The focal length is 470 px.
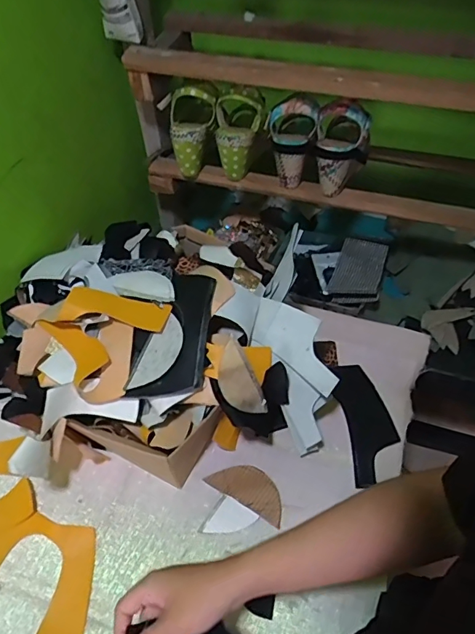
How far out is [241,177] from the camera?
0.839 metres

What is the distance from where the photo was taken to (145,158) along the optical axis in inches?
37.76

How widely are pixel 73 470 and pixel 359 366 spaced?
434 mm

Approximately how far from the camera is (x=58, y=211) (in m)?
0.799

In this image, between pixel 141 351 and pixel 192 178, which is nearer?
pixel 141 351

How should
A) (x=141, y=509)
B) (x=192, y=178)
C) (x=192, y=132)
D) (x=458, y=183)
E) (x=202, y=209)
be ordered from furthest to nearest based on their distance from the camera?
1. (x=202, y=209)
2. (x=458, y=183)
3. (x=192, y=178)
4. (x=192, y=132)
5. (x=141, y=509)

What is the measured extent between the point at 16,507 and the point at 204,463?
0.242 m

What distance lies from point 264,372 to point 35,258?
0.431 m

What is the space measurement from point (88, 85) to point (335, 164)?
0.445 meters

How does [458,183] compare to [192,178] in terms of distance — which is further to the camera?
[458,183]

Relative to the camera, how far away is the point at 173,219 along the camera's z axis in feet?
3.467

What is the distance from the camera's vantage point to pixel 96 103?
84.0cm

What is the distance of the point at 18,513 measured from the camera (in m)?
0.590

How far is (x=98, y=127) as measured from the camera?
861 millimetres

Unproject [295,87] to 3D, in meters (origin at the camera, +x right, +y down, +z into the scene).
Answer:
(0.086, -0.345, 0.706)

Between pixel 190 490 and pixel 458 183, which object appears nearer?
pixel 190 490

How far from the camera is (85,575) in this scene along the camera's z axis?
548 millimetres

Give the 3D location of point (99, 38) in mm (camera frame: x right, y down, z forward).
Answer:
(-228, -460, 776)

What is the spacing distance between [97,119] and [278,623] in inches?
32.66

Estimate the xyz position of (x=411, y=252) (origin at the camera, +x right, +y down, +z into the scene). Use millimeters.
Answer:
(364, -134, 979)

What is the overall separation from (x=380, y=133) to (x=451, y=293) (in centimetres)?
38.0

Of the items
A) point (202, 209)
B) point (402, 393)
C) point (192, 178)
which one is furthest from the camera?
point (202, 209)

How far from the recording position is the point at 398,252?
0.997 meters
